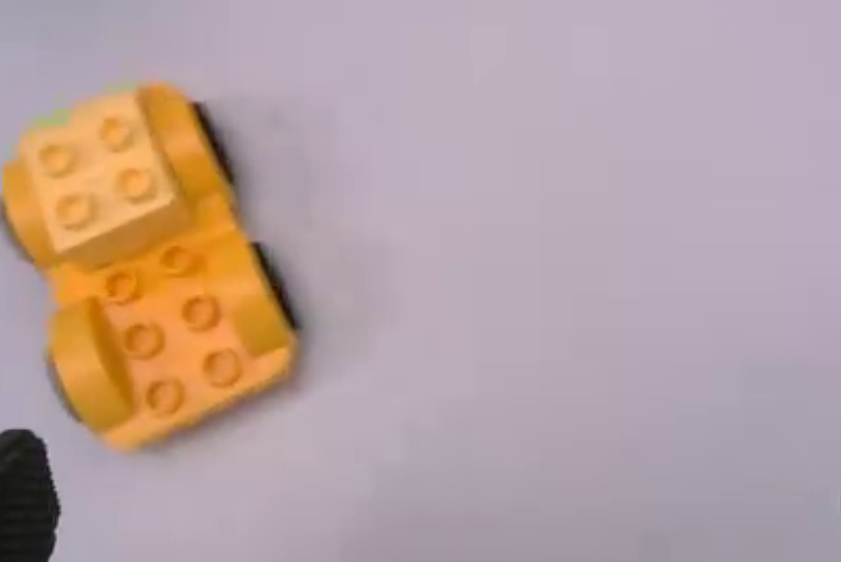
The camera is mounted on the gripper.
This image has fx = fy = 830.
The true width of the car near (144, 266) is five centimetres.
Lengthwise, the car near (144, 266) comes in at around nine centimetres.
